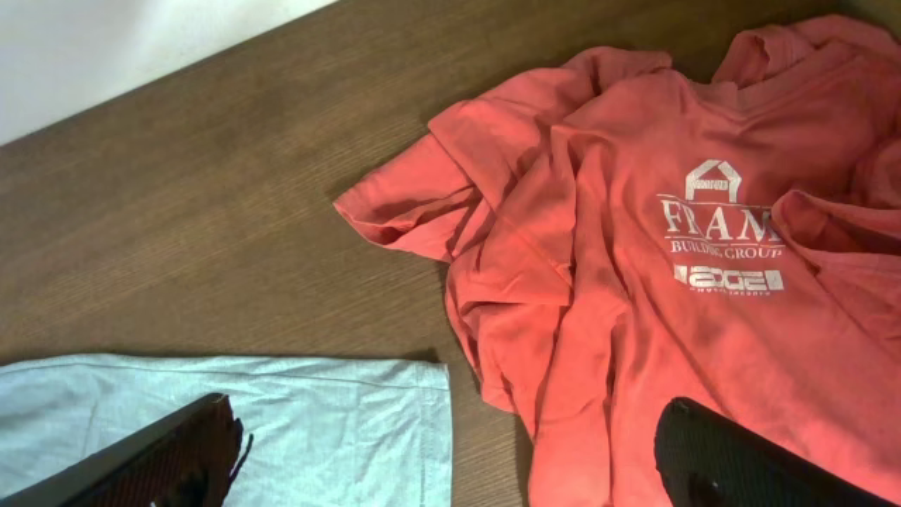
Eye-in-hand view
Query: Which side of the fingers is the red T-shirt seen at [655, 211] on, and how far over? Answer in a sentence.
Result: That's 14 cm right.
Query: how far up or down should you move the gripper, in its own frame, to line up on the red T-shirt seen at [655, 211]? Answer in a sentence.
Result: The gripper should go 3 cm down.
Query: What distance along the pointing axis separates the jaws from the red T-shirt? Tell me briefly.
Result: About 22 cm.
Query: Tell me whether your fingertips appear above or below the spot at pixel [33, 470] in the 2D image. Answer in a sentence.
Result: In the 2D image, the fingertips are above the spot at pixel [33, 470].
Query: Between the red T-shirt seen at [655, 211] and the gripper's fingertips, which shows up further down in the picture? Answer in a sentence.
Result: The gripper's fingertips are further down in the picture.
